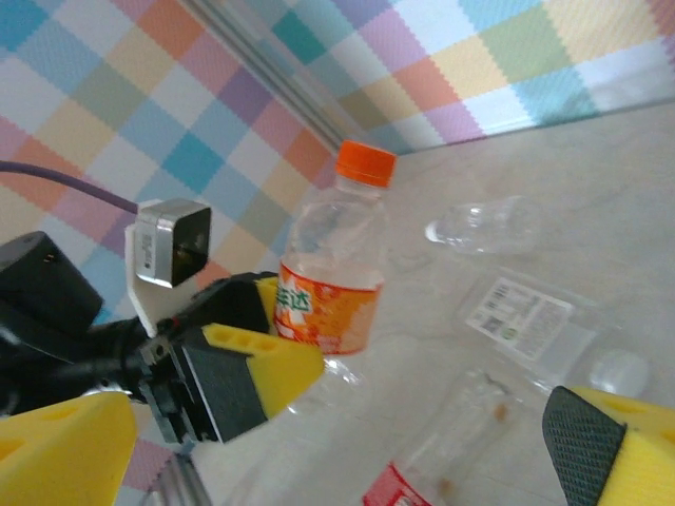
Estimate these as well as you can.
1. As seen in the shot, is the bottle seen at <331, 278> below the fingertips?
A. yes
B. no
B.
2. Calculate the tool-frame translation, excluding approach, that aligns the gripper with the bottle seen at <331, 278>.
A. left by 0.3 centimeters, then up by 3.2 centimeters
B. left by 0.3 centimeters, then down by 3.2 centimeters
B.
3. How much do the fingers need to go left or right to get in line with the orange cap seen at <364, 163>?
Right by 1.4 centimeters
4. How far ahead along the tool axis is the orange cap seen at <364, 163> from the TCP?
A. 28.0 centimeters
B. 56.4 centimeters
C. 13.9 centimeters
C.
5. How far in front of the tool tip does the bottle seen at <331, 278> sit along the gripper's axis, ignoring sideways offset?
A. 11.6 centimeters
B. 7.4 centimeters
A.
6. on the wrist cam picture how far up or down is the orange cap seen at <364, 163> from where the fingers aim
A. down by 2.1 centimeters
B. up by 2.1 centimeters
B.
